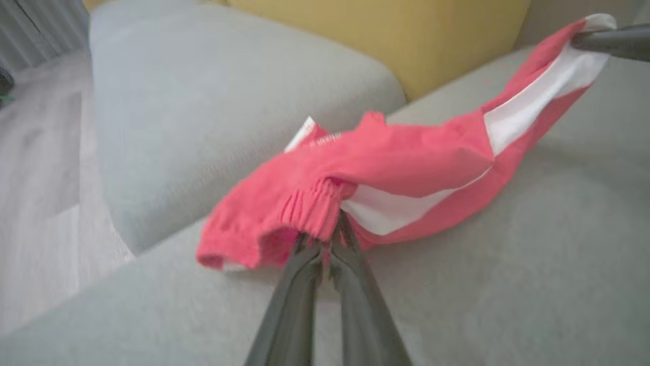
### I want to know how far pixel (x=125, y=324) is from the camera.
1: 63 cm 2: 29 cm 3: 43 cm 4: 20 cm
4

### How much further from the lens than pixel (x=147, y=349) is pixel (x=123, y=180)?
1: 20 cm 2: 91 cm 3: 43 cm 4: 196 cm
1

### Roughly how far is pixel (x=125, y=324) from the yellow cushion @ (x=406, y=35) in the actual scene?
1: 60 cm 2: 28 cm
1

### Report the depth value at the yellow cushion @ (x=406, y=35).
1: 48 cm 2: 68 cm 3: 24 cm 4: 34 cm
1

